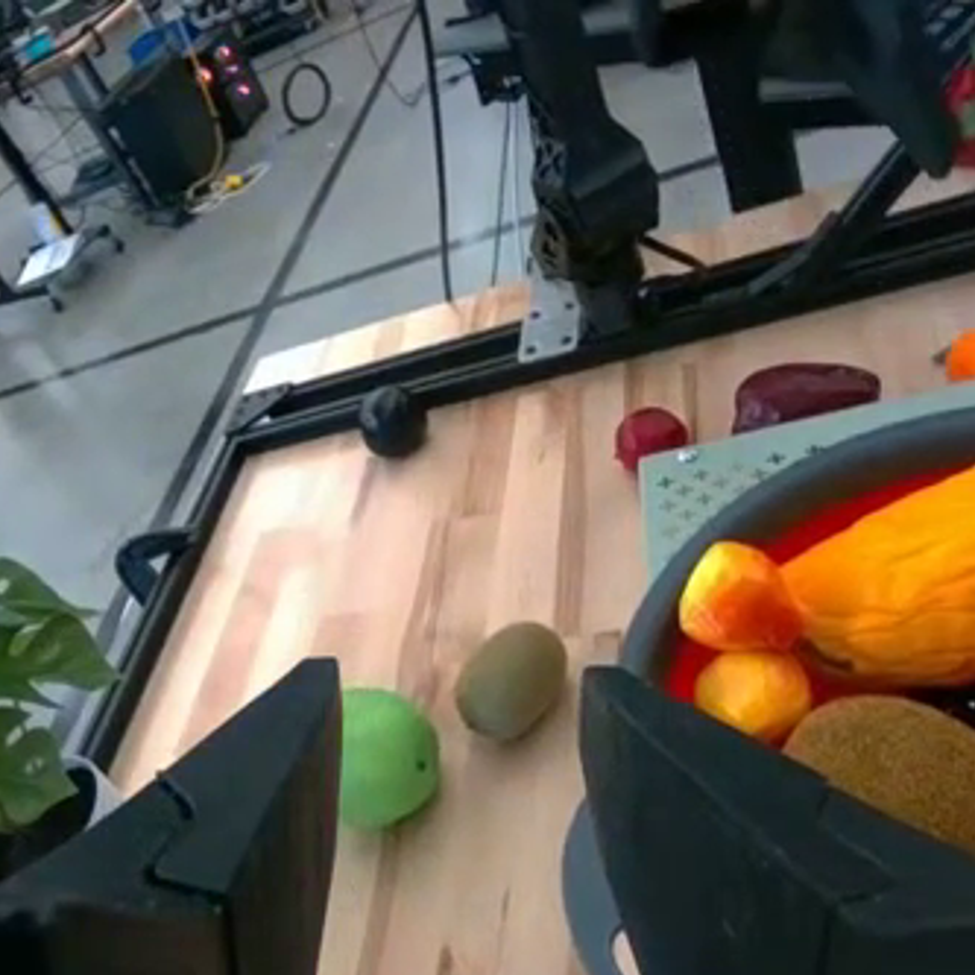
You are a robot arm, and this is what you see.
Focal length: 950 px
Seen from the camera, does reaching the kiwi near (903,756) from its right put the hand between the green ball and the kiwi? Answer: no
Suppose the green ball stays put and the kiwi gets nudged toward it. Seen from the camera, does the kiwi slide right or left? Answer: left
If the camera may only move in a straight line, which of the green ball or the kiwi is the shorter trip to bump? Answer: the kiwi
